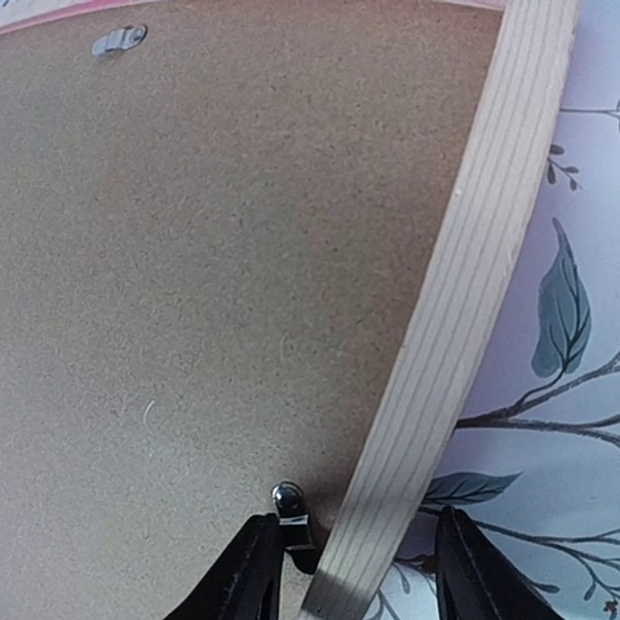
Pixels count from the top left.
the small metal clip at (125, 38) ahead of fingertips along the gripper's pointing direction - 0.077 meters
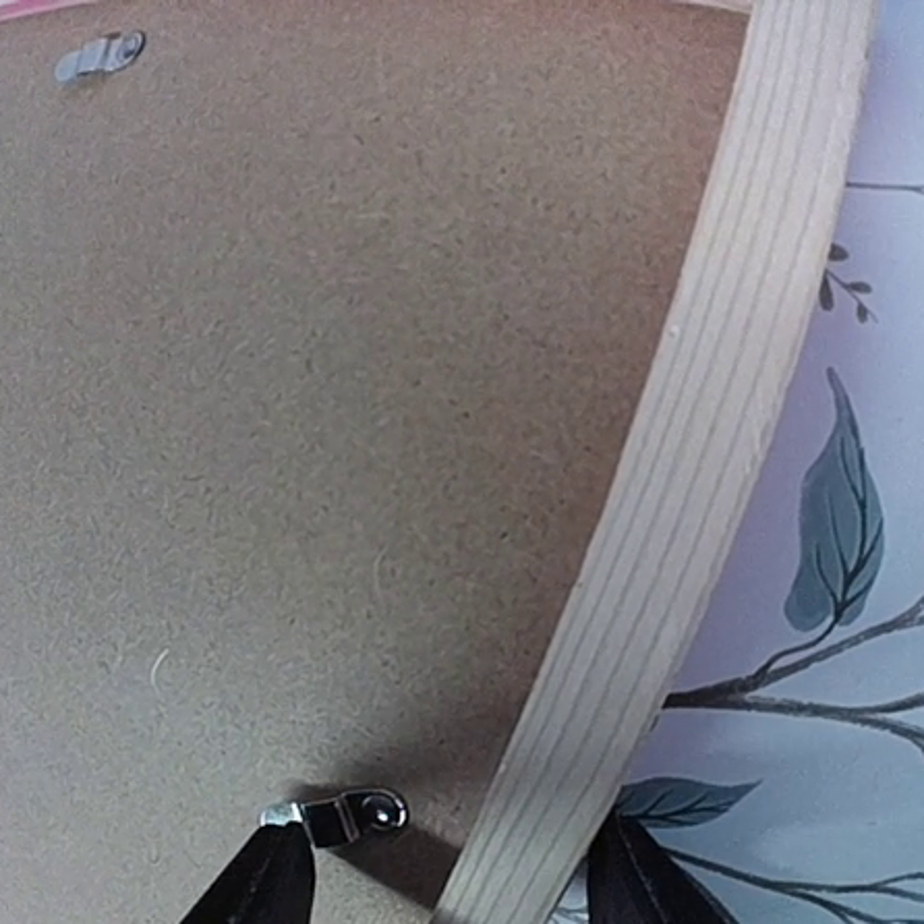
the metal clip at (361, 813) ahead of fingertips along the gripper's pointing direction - 0.010 meters
